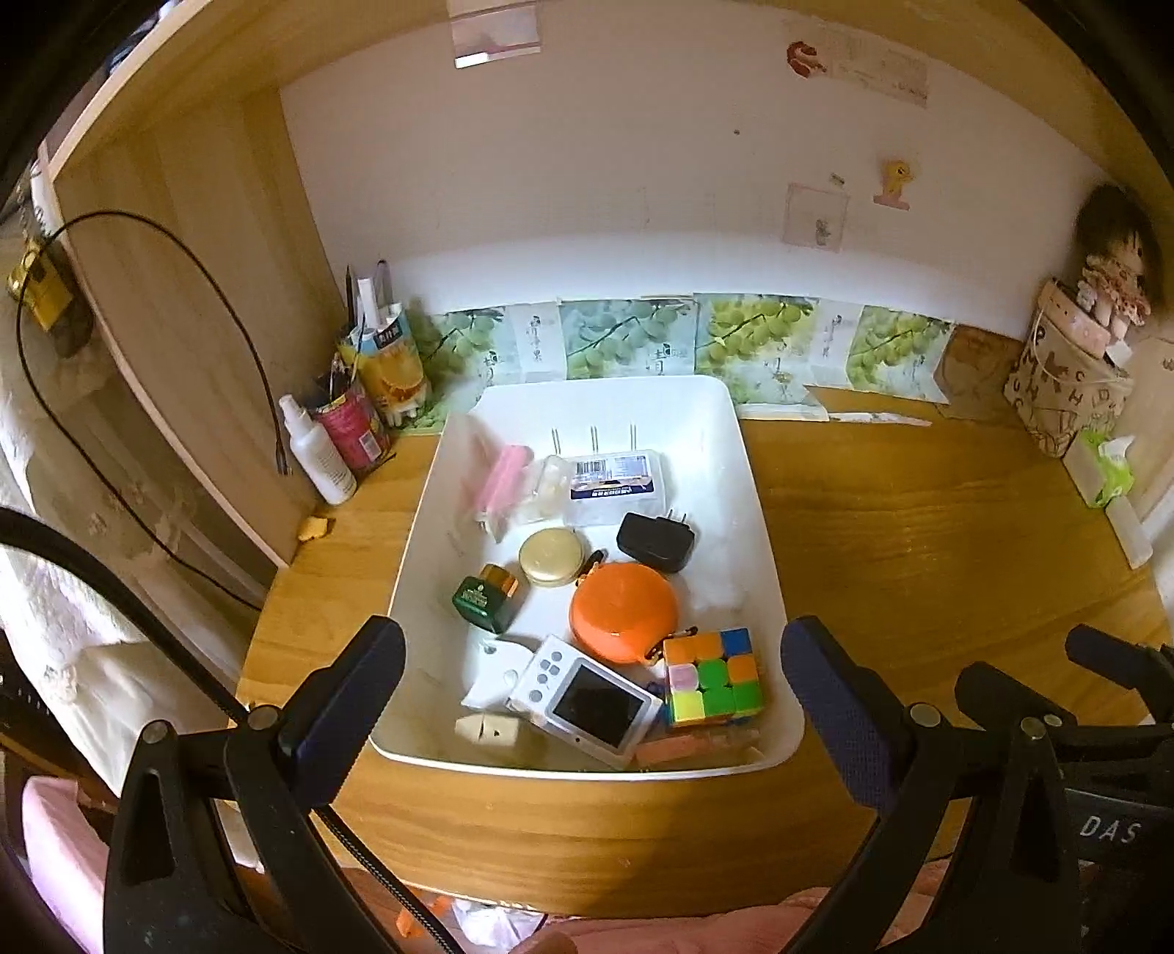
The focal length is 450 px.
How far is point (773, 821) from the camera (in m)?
0.210
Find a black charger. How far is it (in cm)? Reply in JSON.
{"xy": [655, 541], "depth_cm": 34.4}
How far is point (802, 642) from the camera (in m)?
0.092
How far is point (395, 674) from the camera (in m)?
0.092
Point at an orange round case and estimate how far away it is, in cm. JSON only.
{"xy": [624, 613], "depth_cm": 29.0}
